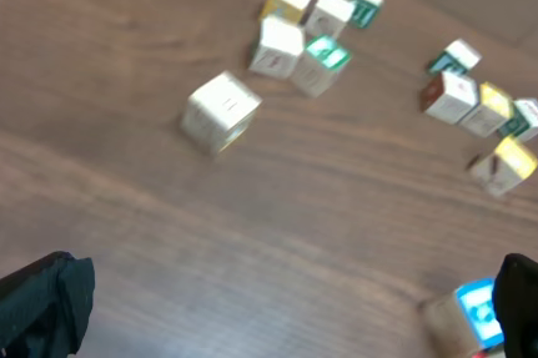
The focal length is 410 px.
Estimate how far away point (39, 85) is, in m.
0.230
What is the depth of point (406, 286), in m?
0.242
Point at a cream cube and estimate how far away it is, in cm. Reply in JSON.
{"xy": [449, 97], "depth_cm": 33.9}
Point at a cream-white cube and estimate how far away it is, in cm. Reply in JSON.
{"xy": [222, 102], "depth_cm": 23.3}
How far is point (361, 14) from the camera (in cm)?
38.9
